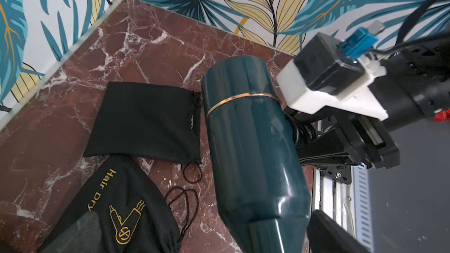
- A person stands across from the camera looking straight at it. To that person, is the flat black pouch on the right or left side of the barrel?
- right
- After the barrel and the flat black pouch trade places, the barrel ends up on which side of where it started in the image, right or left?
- left
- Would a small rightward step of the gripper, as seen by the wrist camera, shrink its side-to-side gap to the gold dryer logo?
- no
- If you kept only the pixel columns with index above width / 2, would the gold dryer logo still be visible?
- no
